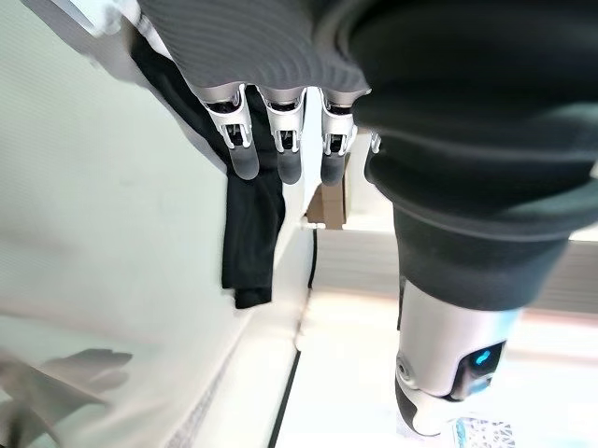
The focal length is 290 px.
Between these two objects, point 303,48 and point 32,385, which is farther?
point 32,385

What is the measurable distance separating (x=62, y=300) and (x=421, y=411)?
0.295 metres

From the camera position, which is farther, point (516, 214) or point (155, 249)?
point (155, 249)

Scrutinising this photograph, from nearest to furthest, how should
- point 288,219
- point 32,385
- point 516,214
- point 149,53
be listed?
point 516,214
point 149,53
point 32,385
point 288,219

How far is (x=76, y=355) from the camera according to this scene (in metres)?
0.283

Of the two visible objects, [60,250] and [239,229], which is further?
[239,229]

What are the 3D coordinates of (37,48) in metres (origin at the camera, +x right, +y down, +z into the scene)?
(-0.161, -0.115, 0.173)

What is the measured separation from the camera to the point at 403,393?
0.081 metres

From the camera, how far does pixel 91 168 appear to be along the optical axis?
0.219m

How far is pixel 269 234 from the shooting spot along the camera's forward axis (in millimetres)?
439

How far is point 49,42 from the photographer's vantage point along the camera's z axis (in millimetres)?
176

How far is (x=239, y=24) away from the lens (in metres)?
0.063

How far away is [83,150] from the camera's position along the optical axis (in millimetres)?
212

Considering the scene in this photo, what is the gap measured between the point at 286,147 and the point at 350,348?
228.5 cm

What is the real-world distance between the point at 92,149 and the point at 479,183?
25.6 cm

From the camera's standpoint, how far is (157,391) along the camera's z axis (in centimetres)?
35.5

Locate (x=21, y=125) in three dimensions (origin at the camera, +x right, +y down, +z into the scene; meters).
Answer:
(-0.180, -0.072, 0.183)

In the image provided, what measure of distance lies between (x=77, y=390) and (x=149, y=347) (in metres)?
0.085

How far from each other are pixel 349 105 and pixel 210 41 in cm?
6.8

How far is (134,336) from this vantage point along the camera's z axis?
30.0 cm

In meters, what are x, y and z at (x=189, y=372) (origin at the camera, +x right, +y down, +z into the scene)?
(-0.152, 0.175, 0.382)

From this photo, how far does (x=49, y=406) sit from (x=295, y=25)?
1.469 ft

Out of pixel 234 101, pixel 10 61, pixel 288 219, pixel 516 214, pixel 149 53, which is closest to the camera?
pixel 516 214
